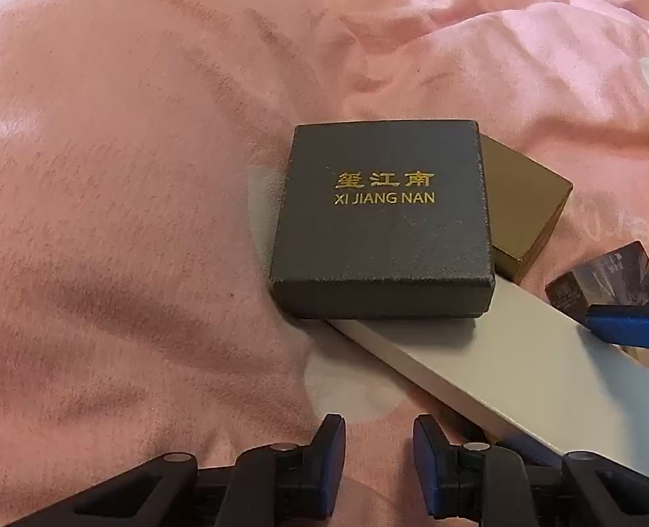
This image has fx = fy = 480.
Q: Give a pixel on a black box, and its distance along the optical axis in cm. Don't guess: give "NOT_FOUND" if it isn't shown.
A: (386,217), 16 centimetres
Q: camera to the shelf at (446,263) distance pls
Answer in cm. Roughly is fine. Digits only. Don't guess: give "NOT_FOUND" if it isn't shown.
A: NOT_FOUND
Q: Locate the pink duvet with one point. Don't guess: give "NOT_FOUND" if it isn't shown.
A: (117,171)
